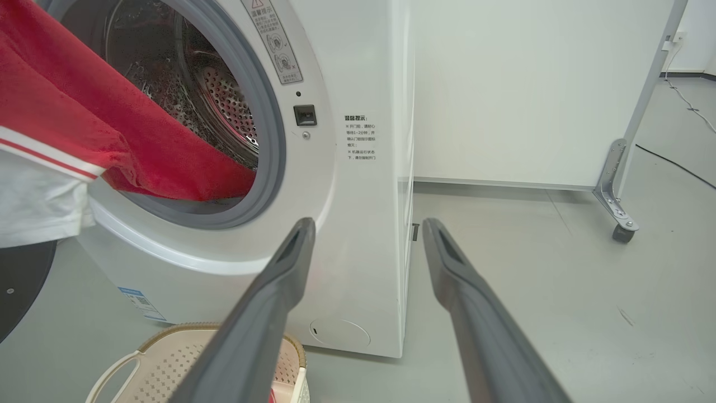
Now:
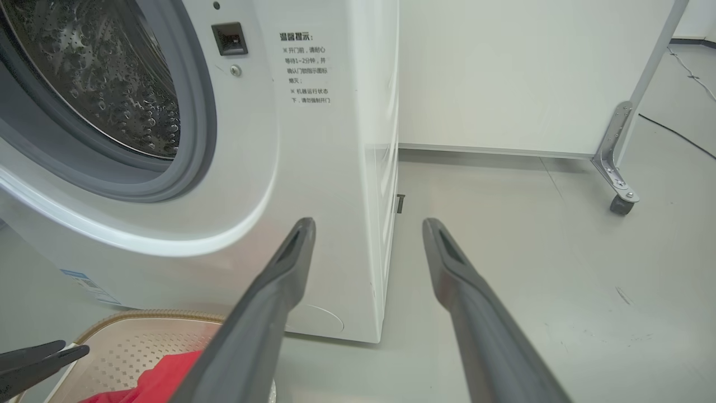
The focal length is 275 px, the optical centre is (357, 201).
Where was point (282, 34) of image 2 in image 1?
[346, 116]
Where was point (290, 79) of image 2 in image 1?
[348, 144]
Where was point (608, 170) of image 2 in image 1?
[609, 201]
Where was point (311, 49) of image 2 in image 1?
[365, 126]
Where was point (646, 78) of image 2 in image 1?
[636, 118]
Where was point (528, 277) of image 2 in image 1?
[537, 301]
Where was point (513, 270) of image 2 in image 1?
[522, 294]
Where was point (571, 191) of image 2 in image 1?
[576, 220]
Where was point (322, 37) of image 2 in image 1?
[373, 118]
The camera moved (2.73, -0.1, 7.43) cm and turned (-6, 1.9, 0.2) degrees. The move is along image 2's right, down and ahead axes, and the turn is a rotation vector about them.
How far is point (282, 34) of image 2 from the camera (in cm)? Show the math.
Match in image 1: (346, 116)
Lens distortion: small
With the camera's turn undone = (346, 116) rotated by (6, -1.9, -0.2) degrees = (336, 83)
Parallax in x = 336 - 282 = 54 px
Pixels from centre = 336 - 357 = -21 px
Depth = (focal length × move right - pixels from centre × move ahead) / parallax = (275 × 2.73 - (-21) × 7.43) / 54 = (750.75 - (-156.03)) / 54 = 906.78 / 54 = 16.8 cm
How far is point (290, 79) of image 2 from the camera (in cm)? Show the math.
Match in image 1: (348, 144)
Lens distortion: small
With the camera's turn undone = (348, 144) rotated by (6, -1.9, -0.2) degrees = (338, 113)
Parallax in x = 338 - 290 = 48 px
Pixels from centre = 338 - 357 = -19 px
Depth = (focal length × move right - pixels from centre × move ahead) / parallax = (275 × 2.73 - (-19) × 7.43) / 48 = (750.75 - (-141.17)) / 48 = 891.92 / 48 = 18.6 cm
